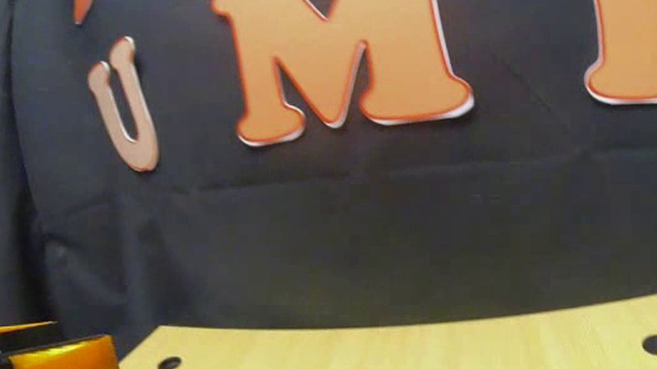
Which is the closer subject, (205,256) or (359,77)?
(359,77)

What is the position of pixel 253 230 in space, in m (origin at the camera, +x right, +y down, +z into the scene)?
(-0.137, 0.090, 0.707)

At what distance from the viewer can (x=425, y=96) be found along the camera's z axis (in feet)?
1.737

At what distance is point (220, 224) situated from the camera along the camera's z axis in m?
0.732

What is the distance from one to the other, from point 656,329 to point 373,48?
0.646 meters

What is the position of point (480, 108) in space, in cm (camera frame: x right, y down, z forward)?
(20.1, -12.2, 51.1)

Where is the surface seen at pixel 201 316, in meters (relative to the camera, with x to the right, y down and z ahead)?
(-0.299, 0.325, 0.836)

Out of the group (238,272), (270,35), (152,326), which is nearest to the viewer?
(270,35)

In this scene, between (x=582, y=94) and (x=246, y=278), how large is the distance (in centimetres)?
67.5

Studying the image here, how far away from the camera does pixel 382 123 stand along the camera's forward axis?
564 mm

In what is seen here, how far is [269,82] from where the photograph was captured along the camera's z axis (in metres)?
0.604

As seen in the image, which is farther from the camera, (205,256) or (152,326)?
(152,326)

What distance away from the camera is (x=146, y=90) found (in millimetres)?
705

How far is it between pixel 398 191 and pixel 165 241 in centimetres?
51.7

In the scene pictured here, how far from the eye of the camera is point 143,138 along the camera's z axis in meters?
0.748

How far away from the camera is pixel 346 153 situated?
600mm

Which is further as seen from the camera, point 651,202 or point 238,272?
point 238,272

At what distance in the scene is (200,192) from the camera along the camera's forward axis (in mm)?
728

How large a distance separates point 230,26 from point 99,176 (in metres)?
0.498

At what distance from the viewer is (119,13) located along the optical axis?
2.243 ft

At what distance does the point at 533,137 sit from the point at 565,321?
0.348m

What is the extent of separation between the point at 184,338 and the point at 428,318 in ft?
1.768

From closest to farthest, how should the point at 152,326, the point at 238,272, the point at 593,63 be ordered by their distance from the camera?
1. the point at 593,63
2. the point at 238,272
3. the point at 152,326
